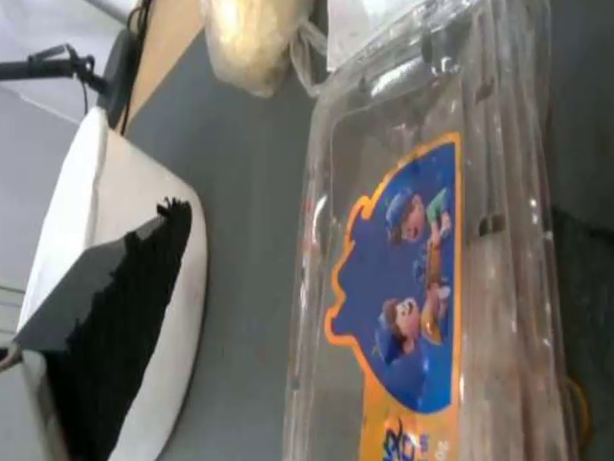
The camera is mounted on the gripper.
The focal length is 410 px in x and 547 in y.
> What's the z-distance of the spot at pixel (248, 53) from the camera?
Somewhere near 267 mm.
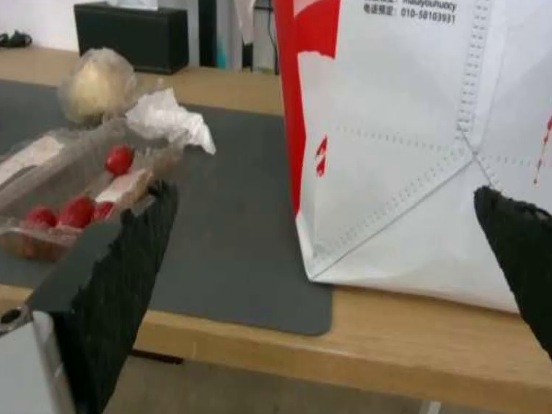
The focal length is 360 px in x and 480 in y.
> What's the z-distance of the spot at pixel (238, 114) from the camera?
Somewhere near 596 mm.
